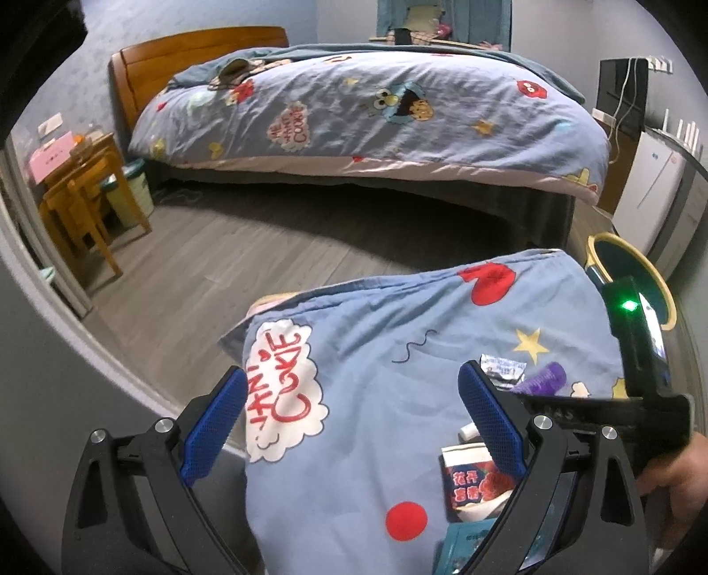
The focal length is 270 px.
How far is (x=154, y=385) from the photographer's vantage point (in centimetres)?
48.0

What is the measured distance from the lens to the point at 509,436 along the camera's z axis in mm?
65

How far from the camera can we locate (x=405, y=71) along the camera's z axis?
0.497 metres

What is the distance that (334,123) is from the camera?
0.620 metres

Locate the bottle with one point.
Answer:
(542, 378)

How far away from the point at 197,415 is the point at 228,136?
0.993m

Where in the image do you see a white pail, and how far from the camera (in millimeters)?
(140, 187), 924 millimeters

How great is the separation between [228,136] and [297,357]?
35.11 inches

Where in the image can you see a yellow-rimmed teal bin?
(637,266)

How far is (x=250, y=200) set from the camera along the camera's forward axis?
0.992 m

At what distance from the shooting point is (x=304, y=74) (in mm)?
597

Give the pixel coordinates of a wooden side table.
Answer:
[83, 195]

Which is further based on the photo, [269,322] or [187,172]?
[187,172]

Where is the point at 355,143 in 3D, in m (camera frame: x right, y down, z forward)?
(0.005, -0.380, 0.621)

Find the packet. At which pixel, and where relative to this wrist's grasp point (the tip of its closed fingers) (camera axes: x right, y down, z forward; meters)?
[474, 482], offset (0.097, 0.119, 0.034)

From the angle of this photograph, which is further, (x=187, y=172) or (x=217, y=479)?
(x=187, y=172)

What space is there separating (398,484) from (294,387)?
12.5cm

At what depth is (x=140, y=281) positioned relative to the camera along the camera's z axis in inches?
28.08

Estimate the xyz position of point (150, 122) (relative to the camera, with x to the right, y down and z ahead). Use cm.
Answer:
(-104.6, -87.1, 89.4)

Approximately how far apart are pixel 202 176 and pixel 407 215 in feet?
2.981

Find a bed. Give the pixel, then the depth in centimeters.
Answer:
(376, 120), 57.4 centimeters

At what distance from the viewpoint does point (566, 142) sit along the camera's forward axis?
1.136 feet

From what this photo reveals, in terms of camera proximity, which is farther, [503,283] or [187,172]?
[187,172]
